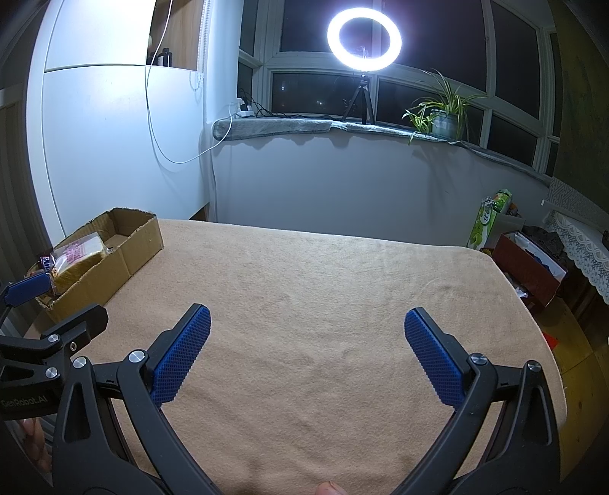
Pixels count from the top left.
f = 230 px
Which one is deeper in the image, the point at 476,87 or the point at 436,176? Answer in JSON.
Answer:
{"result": "point at 476,87"}
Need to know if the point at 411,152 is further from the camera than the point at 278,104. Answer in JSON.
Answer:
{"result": false}
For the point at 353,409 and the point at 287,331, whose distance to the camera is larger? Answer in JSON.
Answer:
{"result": "point at 287,331"}
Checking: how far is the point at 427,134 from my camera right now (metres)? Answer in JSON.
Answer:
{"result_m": 0.667}
